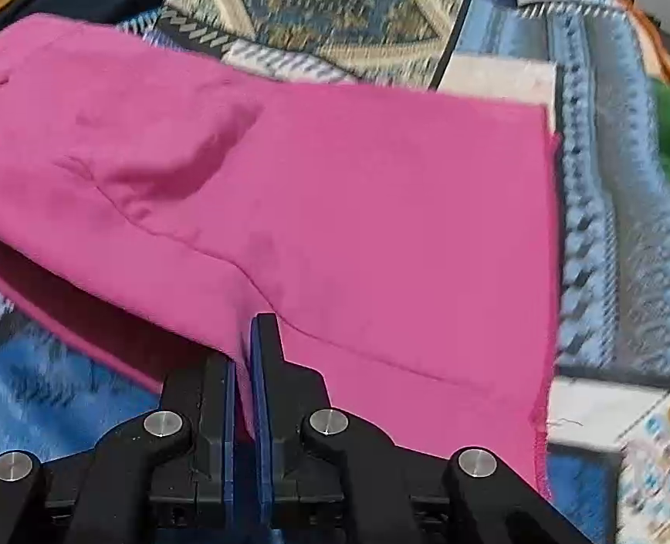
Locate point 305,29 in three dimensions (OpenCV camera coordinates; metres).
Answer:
(-0.018, -0.190, 0.342)

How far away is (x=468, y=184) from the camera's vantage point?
8.85 inches

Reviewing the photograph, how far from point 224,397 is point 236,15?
0.351m

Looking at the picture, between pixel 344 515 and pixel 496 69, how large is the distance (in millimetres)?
359

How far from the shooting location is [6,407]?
10.4cm

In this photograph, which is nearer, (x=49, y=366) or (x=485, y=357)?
(x=49, y=366)

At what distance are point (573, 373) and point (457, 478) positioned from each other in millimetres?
131

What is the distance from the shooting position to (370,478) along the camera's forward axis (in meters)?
0.073

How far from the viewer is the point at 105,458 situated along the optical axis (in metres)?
0.067

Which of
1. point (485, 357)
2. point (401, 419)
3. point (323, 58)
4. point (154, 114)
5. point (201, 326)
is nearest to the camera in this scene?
point (201, 326)

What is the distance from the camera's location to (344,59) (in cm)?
33.5

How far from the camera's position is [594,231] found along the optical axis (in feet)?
0.694

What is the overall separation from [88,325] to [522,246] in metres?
0.178

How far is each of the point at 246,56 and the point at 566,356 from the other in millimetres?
297

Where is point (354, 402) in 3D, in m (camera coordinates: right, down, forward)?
(0.007, 0.039, 0.140)

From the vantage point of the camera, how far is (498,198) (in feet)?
0.725

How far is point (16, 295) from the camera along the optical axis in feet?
0.406

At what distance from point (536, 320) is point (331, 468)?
134mm

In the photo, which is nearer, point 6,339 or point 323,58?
point 6,339

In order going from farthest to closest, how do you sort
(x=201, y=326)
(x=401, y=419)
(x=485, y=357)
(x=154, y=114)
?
(x=154, y=114)
(x=485, y=357)
(x=401, y=419)
(x=201, y=326)

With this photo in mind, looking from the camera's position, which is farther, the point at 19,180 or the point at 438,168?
the point at 438,168

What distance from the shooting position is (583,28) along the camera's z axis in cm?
37.1

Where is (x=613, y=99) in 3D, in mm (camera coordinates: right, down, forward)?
(223, -121, 307)
